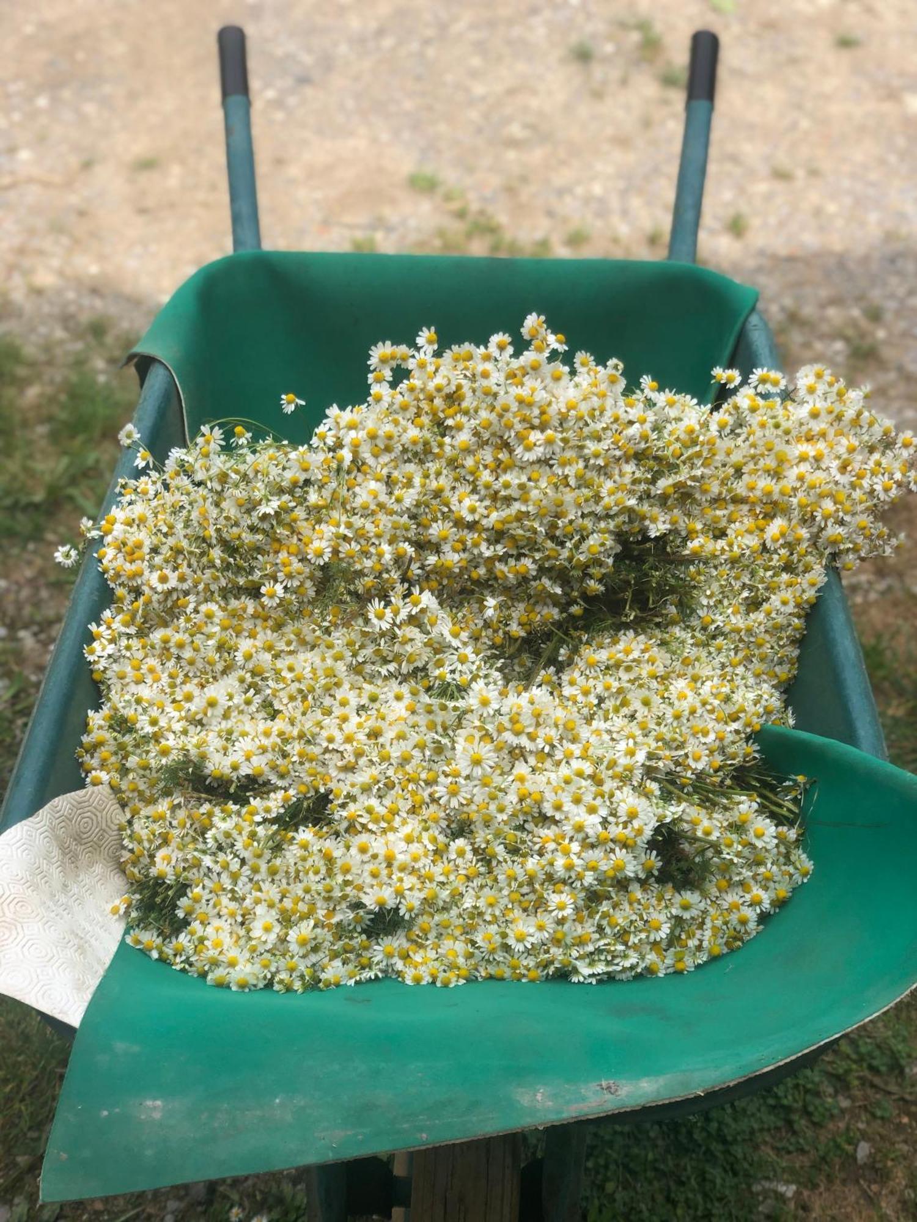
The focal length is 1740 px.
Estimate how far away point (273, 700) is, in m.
1.645
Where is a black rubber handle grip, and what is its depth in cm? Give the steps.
Position in the image: (232, 61)
Edges: (230, 25), (233, 95)
Size in pixels = sqrt((233 - 230)**2 + (95 - 25)**2) = 70 px
True size ~ 8.7 cm
Distance from the camera = focal length * true size / size in pixels = 1740 * 8.7 / 70 = 216.3 cm
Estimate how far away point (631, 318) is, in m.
2.027
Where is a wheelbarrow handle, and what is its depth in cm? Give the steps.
Position in the image: (693, 146)
Edges: (681, 261), (708, 29)
Size in pixels = sqrt((708 - 681)**2 + (261 - 29)**2) = 234 px
True size ~ 28.6 cm
Distance from the camera = focal length * true size / size in pixels = 1740 * 28.6 / 234 = 212.7 cm
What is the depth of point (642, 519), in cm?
172.2
